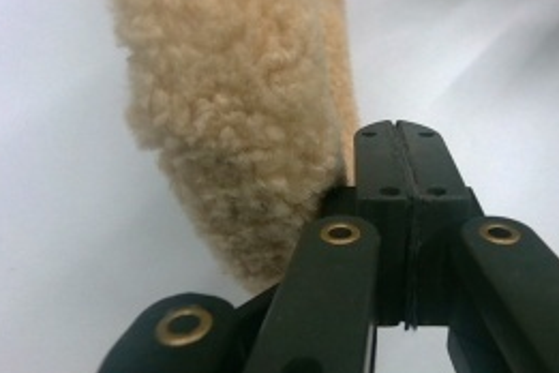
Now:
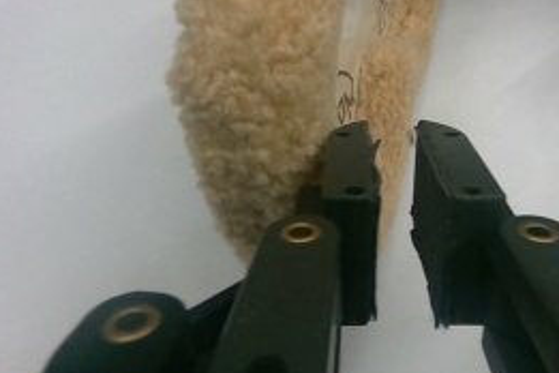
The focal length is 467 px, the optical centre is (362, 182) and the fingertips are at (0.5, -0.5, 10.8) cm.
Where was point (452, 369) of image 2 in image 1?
[415, 370]
